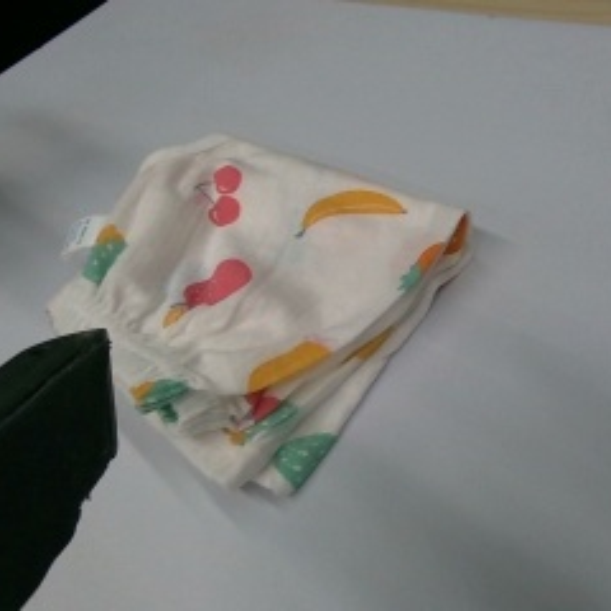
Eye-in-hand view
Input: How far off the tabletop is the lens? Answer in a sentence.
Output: It's 16.9 cm up.
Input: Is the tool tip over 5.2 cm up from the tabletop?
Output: yep
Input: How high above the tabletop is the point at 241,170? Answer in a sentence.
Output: It's 2.3 cm up.
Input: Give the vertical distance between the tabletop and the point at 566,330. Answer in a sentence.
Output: Its height is 0.0 cm.
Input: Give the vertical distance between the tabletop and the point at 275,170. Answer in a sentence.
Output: It's 1.8 cm up.
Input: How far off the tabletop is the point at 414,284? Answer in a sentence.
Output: It's 1.6 cm up.
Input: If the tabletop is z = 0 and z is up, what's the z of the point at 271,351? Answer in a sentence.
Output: It's 2.1 cm up.
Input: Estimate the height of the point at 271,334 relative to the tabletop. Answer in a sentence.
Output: It's 1.7 cm up.
